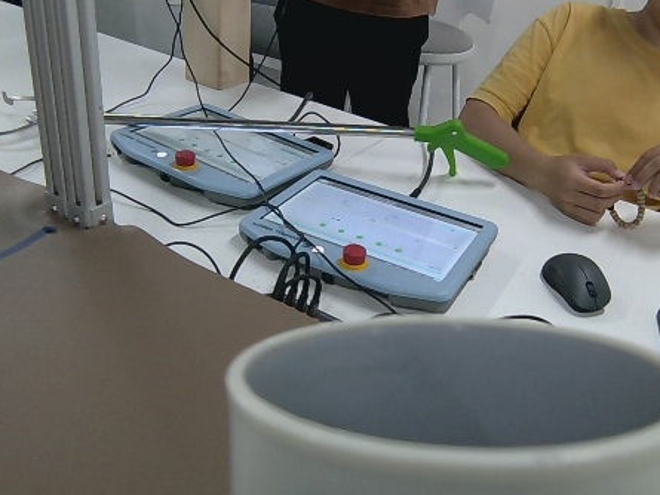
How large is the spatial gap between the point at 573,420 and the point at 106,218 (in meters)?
0.643

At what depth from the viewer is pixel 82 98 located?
0.645 m

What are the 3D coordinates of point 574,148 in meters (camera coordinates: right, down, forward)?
(0.441, -0.178, 1.200)

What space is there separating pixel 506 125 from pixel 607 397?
1.111 m

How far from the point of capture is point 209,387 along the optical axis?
21.47 inches

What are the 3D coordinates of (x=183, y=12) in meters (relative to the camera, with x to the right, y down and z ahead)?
(-0.290, -0.466, 1.370)

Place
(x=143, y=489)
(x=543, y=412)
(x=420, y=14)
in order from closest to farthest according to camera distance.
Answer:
(x=543, y=412), (x=143, y=489), (x=420, y=14)

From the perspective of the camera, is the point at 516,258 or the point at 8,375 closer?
the point at 8,375

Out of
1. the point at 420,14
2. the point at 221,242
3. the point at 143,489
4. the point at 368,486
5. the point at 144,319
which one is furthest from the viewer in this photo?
the point at 420,14

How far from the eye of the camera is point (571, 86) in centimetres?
120.9

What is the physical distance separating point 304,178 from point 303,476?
93.5cm

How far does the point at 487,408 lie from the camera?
15.7 cm

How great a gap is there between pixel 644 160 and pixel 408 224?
0.357m

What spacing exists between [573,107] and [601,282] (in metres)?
0.474

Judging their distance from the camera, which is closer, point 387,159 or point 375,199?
point 375,199

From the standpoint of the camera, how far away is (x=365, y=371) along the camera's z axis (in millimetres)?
154

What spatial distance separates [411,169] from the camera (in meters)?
1.150

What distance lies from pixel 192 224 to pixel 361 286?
0.273m

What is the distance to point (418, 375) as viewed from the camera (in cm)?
15.7

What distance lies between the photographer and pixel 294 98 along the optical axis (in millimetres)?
1407

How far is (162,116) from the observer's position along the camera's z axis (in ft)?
3.745

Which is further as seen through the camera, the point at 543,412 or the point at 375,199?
the point at 375,199

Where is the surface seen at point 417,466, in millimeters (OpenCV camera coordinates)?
(12, 30, 94)
